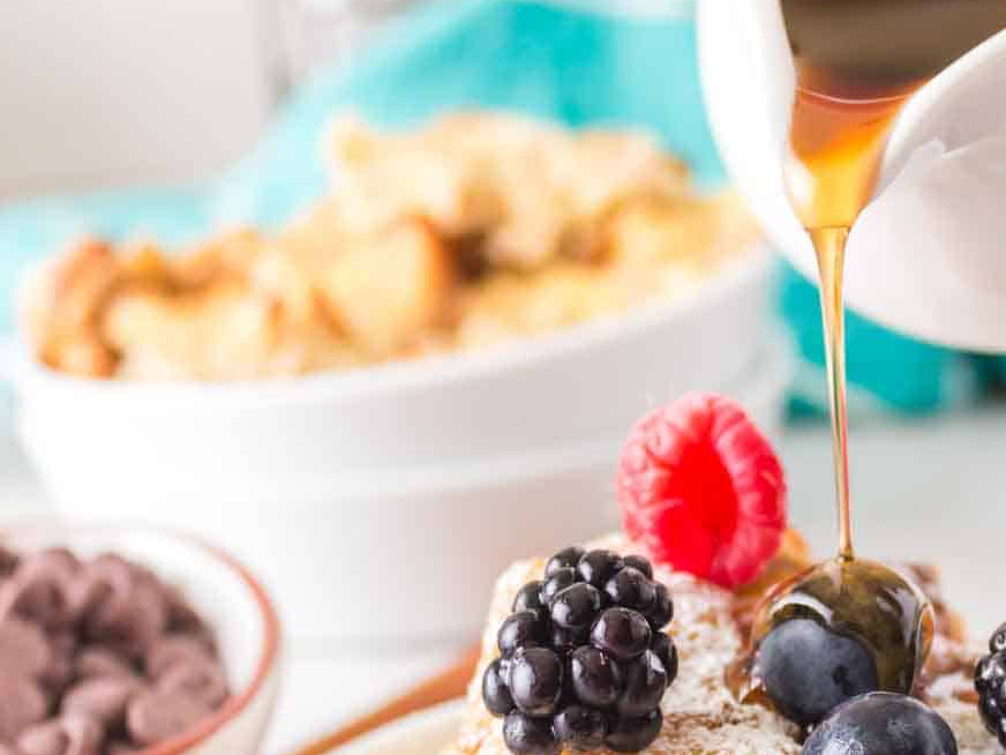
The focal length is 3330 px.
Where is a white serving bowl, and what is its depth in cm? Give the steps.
Position in the image: (395, 518)
Opposite edges: (72, 511), (768, 425)
Apparent size = √((768 - 72)² + (511 - 425)²) = 701 px
True size ≈ 10.9 cm
Distance from the camera = focal length · true size / apparent size = 3330 · 10.9 / 701 = 51.8 cm
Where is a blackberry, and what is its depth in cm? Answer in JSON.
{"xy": [584, 657], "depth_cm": 33.2}
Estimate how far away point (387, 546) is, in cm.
51.4
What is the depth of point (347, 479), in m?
0.51
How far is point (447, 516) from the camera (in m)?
0.51
